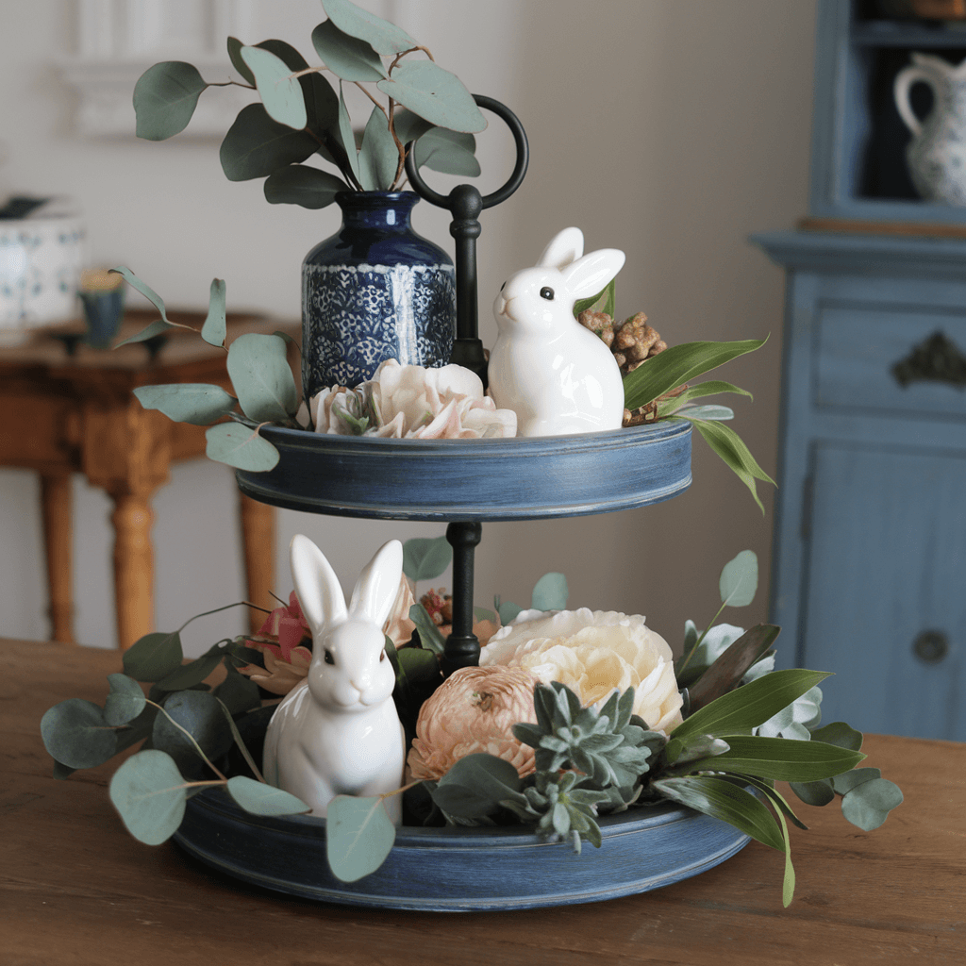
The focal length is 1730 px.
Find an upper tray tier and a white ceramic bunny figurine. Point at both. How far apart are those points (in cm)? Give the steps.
Upper tray tier: pixel (475, 473), depth ~ 90.3 cm
White ceramic bunny figurine: pixel (342, 688), depth ~ 90.6 cm
Difference across the image ~ 13.3 cm
Depth difference = 90.6 - 90.3 = 0.3 cm
Straight-line distance = sqrt(difference across the image**2 + depth difference**2) = sqrt(13.3**2 + 0.3**2) = 13.3 cm
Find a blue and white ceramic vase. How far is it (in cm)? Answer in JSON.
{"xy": [374, 293], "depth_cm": 98.2}
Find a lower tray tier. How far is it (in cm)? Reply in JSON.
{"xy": [460, 857], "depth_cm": 90.0}
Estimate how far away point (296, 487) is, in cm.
92.8
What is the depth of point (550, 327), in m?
0.962
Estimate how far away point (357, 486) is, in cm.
90.8
